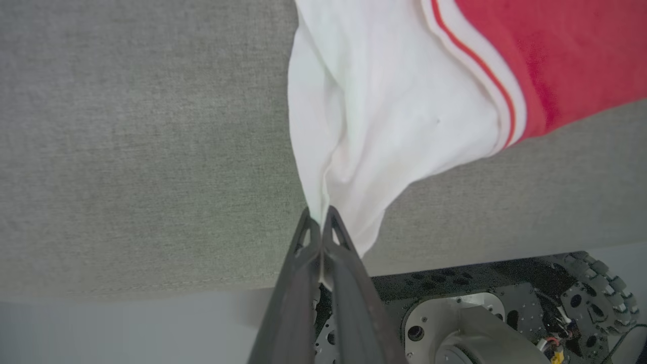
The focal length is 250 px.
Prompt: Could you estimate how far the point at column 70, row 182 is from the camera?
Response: 0.145 m.

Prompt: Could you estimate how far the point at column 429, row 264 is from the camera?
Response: 0.174 m.

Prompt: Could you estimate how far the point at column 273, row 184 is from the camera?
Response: 0.154 m.

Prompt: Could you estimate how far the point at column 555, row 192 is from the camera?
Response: 0.167 m.

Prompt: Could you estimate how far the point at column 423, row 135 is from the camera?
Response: 0.131 m.

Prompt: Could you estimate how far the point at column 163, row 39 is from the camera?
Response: 0.137 m.

